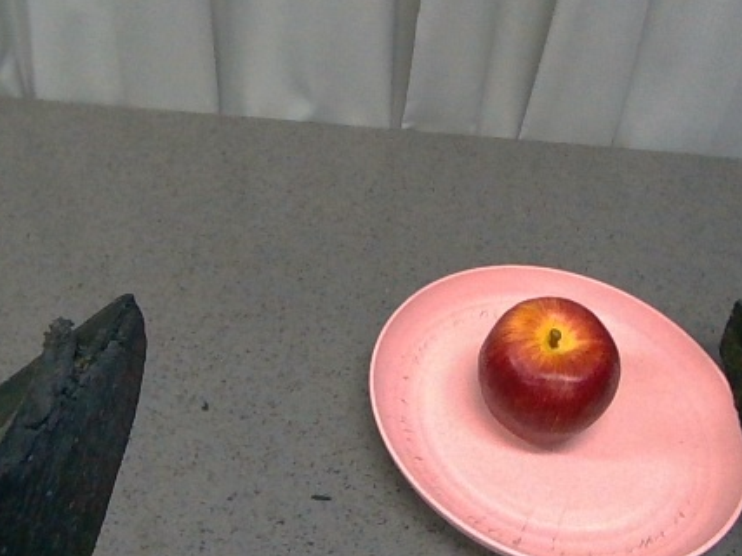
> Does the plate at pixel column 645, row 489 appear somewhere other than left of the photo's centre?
Yes
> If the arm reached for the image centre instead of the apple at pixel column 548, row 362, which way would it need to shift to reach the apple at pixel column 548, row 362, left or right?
Right
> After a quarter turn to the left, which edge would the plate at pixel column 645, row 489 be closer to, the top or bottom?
Top
